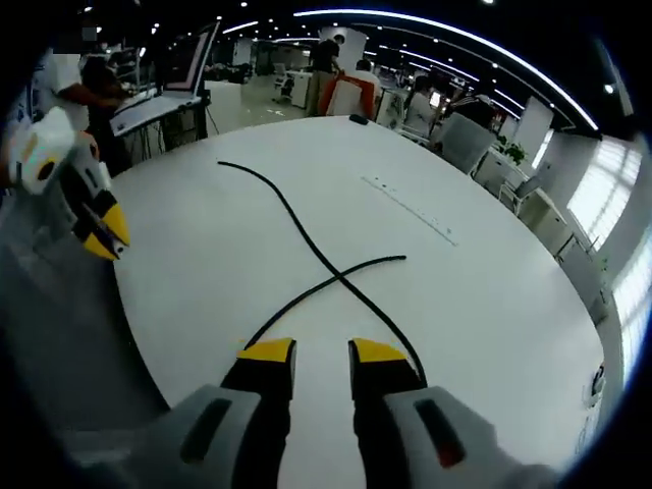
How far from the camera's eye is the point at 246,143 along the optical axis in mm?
545

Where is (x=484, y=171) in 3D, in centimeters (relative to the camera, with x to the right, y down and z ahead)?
(209.4, -99.2, 216.5)

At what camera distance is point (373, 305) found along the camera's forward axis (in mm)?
301

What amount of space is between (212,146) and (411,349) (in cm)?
67.0

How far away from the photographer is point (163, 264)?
0.853 ft

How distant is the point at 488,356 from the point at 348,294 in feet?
0.973

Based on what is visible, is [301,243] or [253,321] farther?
[301,243]

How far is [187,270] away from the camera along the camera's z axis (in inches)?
10.50

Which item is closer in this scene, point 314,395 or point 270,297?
point 314,395

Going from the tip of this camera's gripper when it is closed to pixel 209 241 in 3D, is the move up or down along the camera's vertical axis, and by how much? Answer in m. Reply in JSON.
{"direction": "up", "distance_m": 0.069}

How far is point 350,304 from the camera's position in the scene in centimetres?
29.8

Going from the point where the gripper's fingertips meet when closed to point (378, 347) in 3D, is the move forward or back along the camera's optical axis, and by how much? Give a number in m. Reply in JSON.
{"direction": "back", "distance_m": 0.035}

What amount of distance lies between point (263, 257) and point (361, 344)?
9.82 inches

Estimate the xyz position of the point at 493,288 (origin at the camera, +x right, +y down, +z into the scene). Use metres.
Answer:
(0.392, 0.100, 0.386)

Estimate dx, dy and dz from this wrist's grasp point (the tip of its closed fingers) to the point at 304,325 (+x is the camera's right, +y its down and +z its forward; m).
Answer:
(-0.033, 0.040, 0.137)

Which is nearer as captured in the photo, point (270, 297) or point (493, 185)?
point (270, 297)

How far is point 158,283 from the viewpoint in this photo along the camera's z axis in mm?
238

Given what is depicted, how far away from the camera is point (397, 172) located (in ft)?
2.035

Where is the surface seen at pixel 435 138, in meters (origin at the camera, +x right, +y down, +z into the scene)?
(0.772, -0.769, 1.246)

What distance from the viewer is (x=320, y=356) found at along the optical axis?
240mm

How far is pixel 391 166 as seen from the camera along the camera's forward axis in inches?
25.16

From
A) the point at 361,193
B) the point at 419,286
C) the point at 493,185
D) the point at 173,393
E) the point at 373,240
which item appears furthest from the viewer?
the point at 493,185

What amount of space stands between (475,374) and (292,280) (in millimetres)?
343

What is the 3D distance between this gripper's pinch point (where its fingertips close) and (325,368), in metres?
0.135

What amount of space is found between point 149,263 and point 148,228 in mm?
82

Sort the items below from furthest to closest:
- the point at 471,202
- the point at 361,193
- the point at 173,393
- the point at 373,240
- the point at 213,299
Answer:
1. the point at 471,202
2. the point at 361,193
3. the point at 373,240
4. the point at 213,299
5. the point at 173,393

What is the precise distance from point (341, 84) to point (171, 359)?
2.721m
